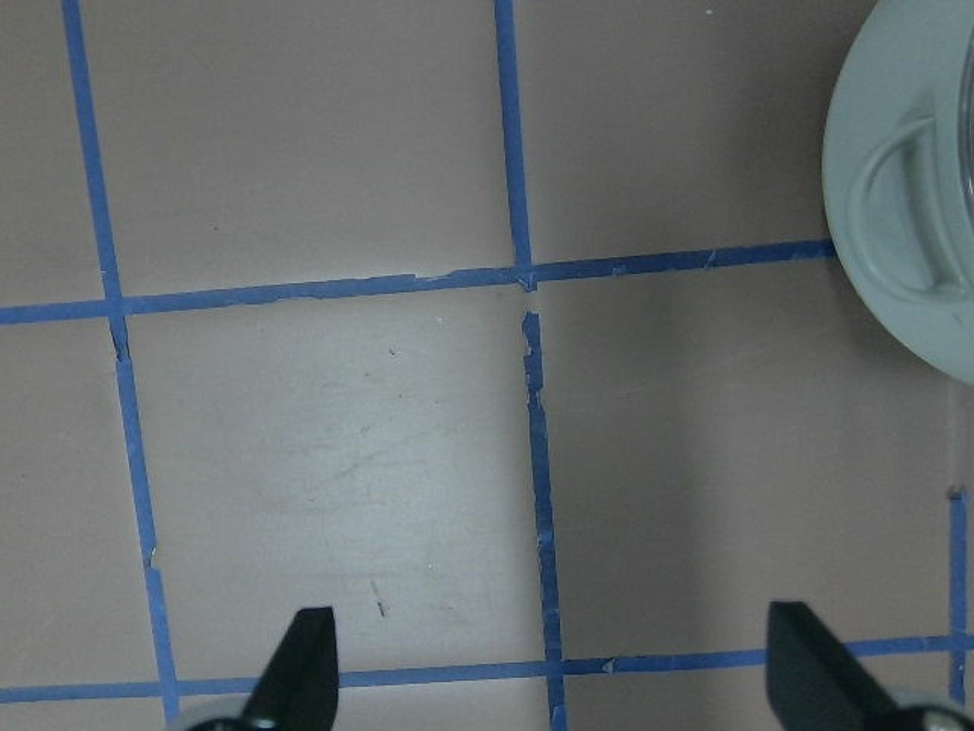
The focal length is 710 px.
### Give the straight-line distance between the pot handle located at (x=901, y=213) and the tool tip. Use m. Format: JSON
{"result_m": 0.228}

